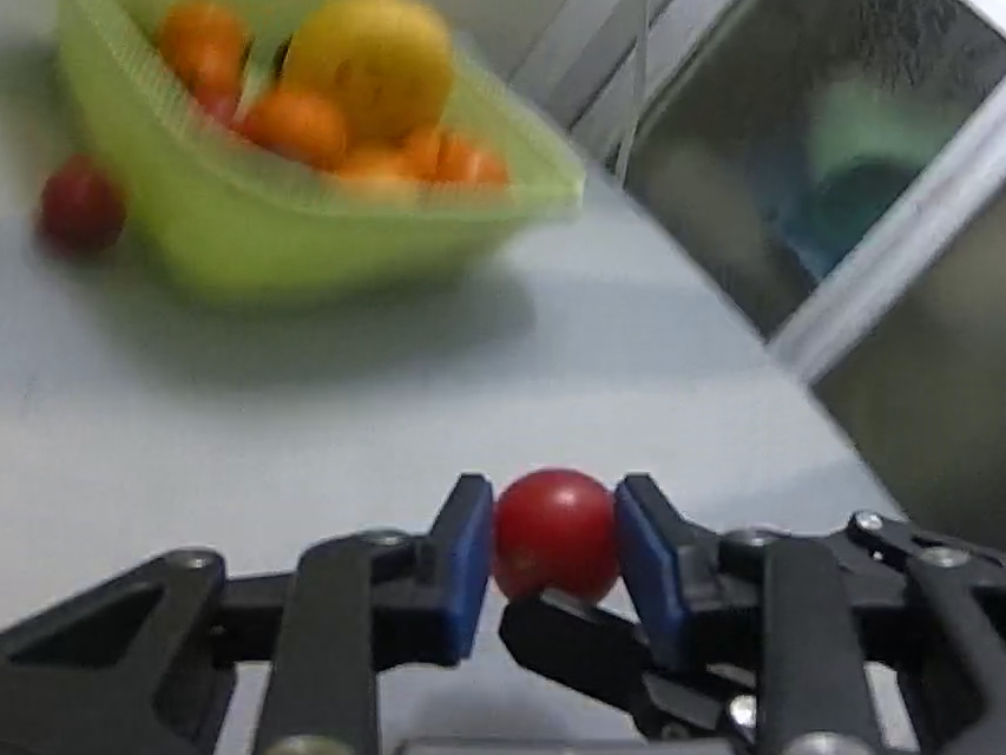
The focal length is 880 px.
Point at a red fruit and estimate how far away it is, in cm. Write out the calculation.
Position in the image: (556, 533)
Edges: (555, 468), (555, 589)
Size in pixels = 589 - 468 = 121 px
Physical size ~ 2.3 cm
Depth = focal length * physical size / size in pixels = 880 * 2.3 / 121 = 16.7 cm
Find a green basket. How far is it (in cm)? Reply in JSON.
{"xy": [248, 224], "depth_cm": 21.5}
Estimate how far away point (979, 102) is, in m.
0.537
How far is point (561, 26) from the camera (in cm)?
68.4
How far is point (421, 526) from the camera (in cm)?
22.6
